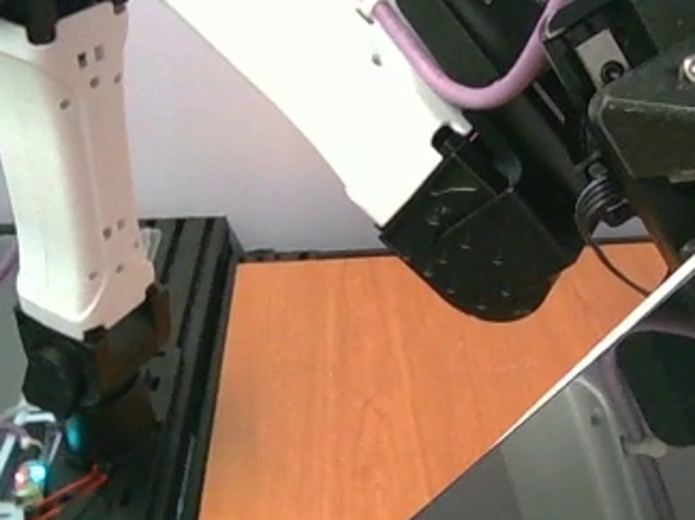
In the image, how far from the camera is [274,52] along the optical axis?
0.324 m

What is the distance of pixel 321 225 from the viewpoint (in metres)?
0.879

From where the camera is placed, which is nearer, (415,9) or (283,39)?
(415,9)

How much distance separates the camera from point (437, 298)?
29.33 inches

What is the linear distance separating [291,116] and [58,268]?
0.217 meters

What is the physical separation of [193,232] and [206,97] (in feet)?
0.439

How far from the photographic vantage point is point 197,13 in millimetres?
333

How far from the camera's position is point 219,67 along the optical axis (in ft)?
2.578

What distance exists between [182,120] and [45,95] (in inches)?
15.95

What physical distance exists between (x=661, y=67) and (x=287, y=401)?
0.518m

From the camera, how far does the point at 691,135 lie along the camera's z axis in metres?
0.158

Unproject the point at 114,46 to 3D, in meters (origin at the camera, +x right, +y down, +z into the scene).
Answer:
(-0.111, -0.103, 0.427)

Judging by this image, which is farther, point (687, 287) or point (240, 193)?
point (240, 193)

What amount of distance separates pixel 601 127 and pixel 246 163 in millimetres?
680

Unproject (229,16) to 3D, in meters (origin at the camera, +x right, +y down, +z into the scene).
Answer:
(-0.043, -0.091, 0.327)

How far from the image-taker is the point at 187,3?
0.333m

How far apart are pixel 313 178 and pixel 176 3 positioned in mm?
514

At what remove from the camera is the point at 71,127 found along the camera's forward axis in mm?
433

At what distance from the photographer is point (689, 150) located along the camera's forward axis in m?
0.161

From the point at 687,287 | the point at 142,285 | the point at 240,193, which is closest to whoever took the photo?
the point at 687,287

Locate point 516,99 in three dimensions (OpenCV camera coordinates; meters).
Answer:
(0.058, -0.055, 0.283)

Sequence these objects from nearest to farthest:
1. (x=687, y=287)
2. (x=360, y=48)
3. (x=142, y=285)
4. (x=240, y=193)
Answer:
1. (x=687, y=287)
2. (x=360, y=48)
3. (x=142, y=285)
4. (x=240, y=193)

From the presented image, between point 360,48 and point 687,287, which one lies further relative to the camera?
point 360,48
